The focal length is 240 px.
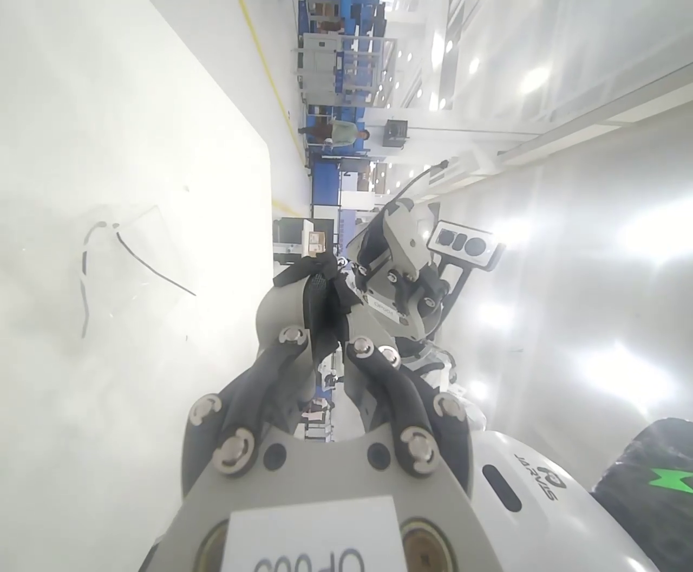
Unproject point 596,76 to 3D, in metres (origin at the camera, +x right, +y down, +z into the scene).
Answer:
(3.232, -2.542, 2.957)

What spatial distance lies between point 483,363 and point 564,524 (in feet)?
16.924

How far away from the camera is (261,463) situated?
5.7 centimetres

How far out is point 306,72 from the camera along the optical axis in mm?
4259

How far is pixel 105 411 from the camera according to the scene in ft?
0.730

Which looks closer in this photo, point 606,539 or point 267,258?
point 606,539

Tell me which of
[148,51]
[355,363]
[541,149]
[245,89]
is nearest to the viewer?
[355,363]

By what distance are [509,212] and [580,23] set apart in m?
2.355

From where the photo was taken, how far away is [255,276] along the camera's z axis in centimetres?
64.6

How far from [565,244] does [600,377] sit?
6.025 ft

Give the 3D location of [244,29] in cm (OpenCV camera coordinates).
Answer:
(-80.3, -229.5, 217.8)

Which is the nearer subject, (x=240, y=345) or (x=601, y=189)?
(x=240, y=345)

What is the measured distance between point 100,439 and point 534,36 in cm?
577.1

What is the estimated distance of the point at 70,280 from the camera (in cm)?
18.8

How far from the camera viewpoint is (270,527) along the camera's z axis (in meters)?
0.047

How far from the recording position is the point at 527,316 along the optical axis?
3.952 meters

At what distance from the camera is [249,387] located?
7.5 cm
